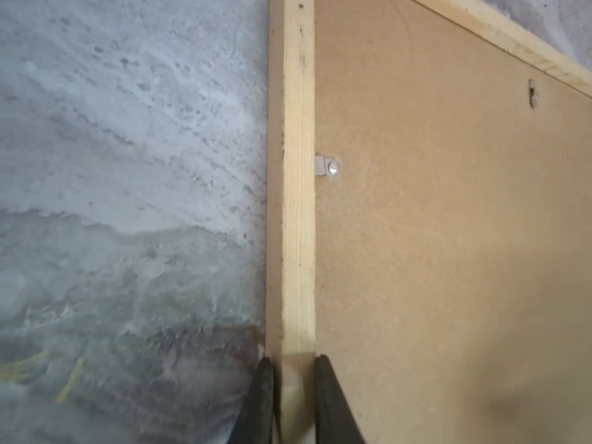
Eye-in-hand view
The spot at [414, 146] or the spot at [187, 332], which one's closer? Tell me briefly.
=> The closer one is the spot at [187, 332].
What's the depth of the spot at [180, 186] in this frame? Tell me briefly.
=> It's about 9.8 centimeters away.
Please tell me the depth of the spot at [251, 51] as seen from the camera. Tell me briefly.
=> About 11.6 centimeters.
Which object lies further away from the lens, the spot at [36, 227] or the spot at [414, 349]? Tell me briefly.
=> The more distant is the spot at [414, 349].
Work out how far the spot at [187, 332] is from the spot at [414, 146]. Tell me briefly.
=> Straight line: 13.6 centimeters.
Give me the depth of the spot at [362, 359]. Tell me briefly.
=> The camera is 11.2 centimeters from the spot at [362, 359].
